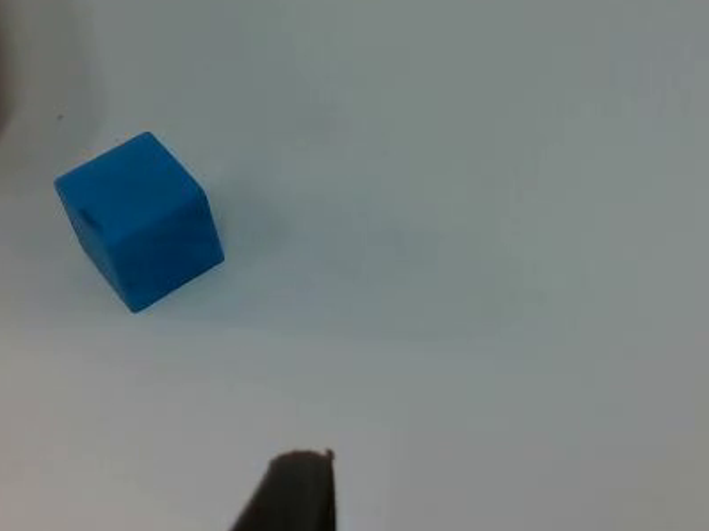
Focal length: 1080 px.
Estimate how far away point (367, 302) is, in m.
0.482
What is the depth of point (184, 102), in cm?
57.5
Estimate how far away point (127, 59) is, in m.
0.601
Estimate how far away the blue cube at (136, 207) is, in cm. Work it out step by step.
Physical size ≈ 6.7 cm
Endpoints: (104, 154), (182, 284)
Size in the image = √((182 − 104)² + (284 − 154)²) = 152 px
Distance = focal length × physical size / size in the image = 1080 × 6.7 / 152 = 47.6 cm
